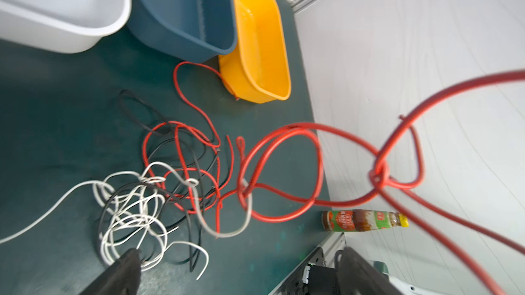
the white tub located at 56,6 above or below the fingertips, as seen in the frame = above
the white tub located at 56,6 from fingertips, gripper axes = left: 181 millimeters; up: 103 millimeters; forward: 191 millimeters
